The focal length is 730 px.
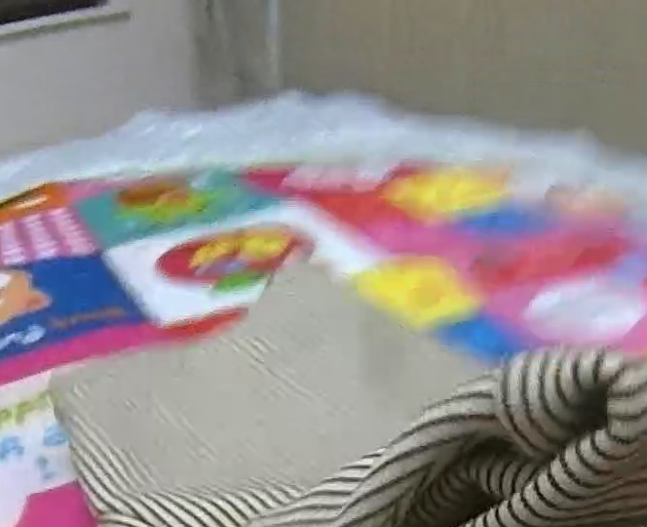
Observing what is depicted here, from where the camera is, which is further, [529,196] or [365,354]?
[529,196]

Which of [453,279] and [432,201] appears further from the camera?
[432,201]

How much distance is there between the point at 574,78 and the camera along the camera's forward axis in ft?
3.107

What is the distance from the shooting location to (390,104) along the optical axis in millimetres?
1253

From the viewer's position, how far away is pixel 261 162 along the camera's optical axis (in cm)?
90.5

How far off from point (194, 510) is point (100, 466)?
5.6cm

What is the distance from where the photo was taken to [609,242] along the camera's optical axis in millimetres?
579

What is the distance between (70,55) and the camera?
200.9 cm

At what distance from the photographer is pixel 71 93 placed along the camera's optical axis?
2030 mm

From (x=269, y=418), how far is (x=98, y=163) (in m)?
0.781

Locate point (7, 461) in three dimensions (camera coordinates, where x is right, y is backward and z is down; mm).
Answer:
(-162, -338, 94)

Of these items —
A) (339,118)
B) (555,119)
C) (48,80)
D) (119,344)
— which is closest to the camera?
(119,344)

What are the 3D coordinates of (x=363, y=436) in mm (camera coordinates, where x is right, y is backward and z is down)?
(15, -273, 66)

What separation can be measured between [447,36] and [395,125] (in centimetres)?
18.2

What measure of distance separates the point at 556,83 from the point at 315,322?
0.764 metres

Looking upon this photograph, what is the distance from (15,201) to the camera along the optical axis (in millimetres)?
844

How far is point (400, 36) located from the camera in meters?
1.203
